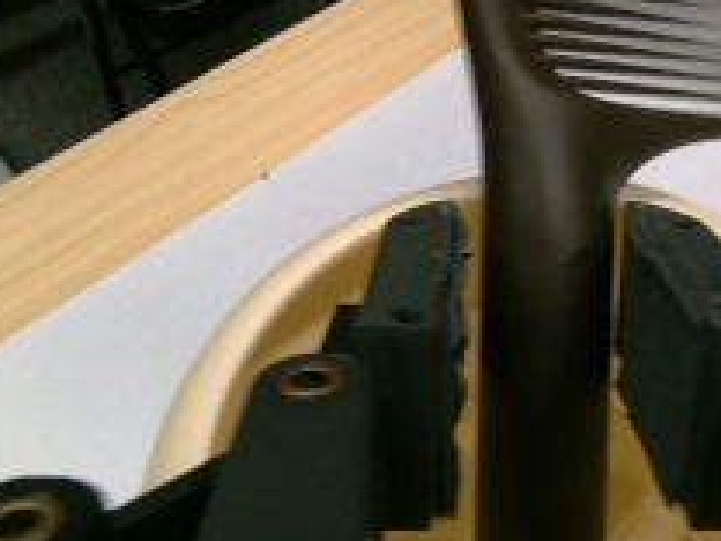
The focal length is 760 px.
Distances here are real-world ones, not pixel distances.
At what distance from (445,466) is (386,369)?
1.4 cm

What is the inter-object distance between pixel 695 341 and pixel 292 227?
18.6 cm

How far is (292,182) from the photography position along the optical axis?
0.263 metres

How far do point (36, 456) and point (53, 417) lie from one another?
11 mm

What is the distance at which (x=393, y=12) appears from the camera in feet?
1.137

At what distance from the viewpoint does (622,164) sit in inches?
3.89

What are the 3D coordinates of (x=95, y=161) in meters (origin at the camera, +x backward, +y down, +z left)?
(-0.326, -0.044, 0.105)

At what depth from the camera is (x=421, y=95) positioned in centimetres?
28.2

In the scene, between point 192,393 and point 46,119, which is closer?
point 192,393

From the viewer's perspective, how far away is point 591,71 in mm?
102

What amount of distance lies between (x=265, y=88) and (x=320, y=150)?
0.074 metres

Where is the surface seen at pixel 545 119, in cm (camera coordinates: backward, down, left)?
(-9.8, -2.0, -2.5)

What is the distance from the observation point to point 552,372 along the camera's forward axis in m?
0.100

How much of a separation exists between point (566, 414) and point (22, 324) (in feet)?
0.739

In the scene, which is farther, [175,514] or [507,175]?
[507,175]

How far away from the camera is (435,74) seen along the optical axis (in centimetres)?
28.9

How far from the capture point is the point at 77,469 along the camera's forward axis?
21.2 centimetres

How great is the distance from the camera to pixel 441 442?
0.268 feet

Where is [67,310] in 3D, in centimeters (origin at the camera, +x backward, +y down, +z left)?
(-24.8, 1.2, 8.8)

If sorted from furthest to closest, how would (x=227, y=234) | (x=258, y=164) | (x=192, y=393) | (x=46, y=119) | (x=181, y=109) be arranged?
1. (x=46, y=119)
2. (x=181, y=109)
3. (x=258, y=164)
4. (x=227, y=234)
5. (x=192, y=393)

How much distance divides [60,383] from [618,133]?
0.611ft

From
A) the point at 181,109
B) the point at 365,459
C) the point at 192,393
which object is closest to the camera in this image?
the point at 365,459
